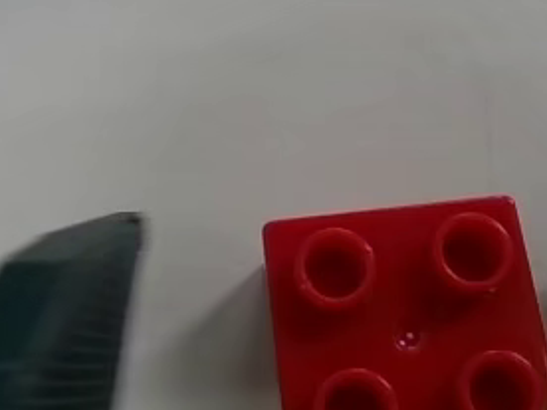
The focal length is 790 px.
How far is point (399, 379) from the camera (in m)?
0.091
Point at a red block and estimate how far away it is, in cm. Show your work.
Location: (415, 371)
Endpoints: (278, 359), (541, 323)
Size in pixels = sqrt((541 - 278)^2 + (359 - 323)^2) = 265 px
Real size: about 3.1 cm
Depth = focal length * real size / size in pixels = 790 * 3.1 / 265 = 9.2 cm
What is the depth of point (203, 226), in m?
0.113
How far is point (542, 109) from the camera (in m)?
0.118
